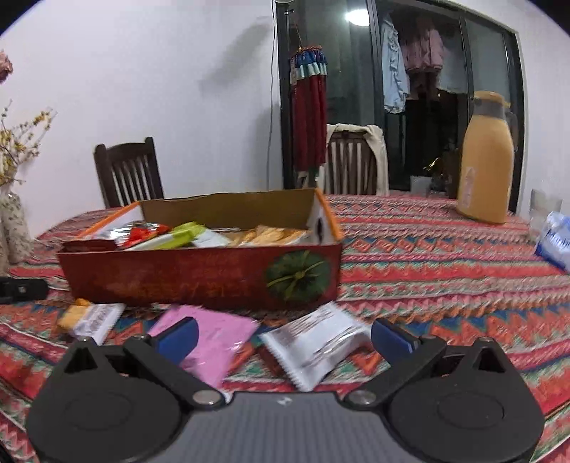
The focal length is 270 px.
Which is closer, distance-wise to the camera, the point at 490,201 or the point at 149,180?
the point at 490,201

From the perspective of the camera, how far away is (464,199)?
1.676 feet

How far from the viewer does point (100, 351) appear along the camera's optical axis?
2.67 inches

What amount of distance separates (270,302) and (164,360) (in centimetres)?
17.6

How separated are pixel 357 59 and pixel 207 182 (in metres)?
1.531

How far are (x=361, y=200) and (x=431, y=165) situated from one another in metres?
3.436

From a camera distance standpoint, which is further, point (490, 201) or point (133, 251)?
point (490, 201)

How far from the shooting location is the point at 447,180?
3.199 m

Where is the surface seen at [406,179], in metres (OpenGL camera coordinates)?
(1.678, 1.078, -3.304)

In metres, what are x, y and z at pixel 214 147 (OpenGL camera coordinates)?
(-0.524, 0.805, -1.788)

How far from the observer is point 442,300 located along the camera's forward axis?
0.245 metres

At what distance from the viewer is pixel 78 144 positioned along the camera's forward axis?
0.645m

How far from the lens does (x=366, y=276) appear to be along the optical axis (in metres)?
0.301

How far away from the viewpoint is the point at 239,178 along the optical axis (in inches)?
74.78

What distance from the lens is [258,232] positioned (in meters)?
0.289

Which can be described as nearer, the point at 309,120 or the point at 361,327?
the point at 361,327

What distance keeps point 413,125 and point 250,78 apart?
2.412 m
